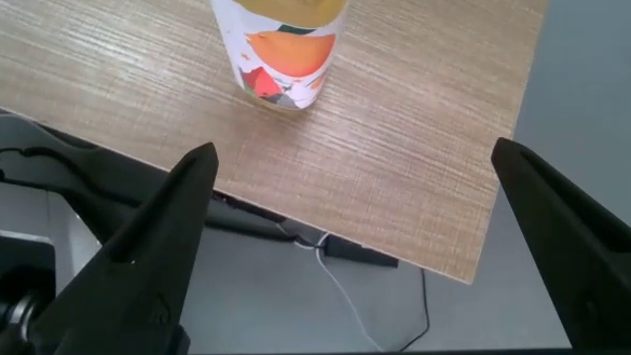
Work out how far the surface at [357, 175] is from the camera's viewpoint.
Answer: around 26.5 cm
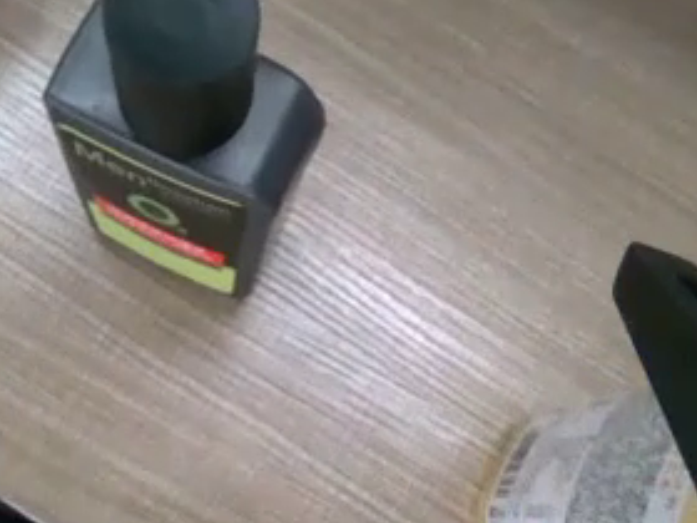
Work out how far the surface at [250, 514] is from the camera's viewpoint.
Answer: around 26.5 cm
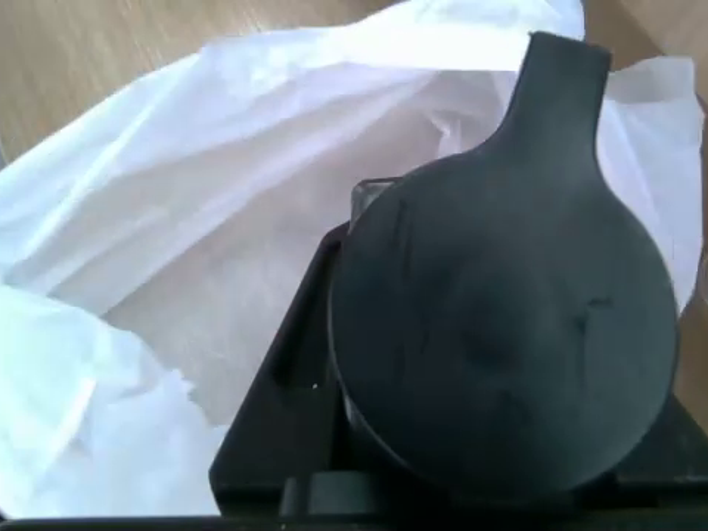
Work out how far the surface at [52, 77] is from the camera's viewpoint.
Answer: around 28.6 cm
